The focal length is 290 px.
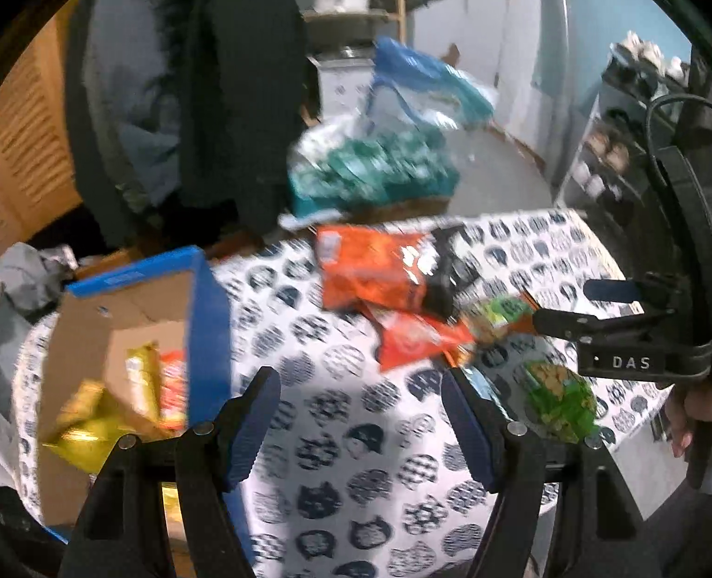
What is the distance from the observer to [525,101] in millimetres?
1201

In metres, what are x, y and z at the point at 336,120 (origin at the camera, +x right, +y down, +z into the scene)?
(-0.044, -0.377, 0.558)

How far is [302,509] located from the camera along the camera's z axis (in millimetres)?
196

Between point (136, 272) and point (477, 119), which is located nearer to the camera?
point (136, 272)

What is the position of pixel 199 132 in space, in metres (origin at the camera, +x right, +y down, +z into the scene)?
(-0.309, -0.312, 0.438)

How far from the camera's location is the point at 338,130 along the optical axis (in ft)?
1.813

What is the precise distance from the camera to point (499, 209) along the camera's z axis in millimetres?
1075

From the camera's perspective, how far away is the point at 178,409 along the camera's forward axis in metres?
0.220

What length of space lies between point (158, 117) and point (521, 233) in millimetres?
709

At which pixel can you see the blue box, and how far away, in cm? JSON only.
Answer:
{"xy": [207, 318], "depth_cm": 24.4}

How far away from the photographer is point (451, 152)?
0.474 meters

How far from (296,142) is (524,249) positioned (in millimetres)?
478

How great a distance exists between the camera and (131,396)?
25.8 cm

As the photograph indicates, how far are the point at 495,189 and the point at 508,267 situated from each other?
0.993m

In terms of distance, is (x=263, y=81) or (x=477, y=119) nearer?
(x=263, y=81)

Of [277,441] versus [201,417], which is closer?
[201,417]

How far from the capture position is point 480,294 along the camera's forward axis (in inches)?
14.09

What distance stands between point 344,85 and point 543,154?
139.7cm
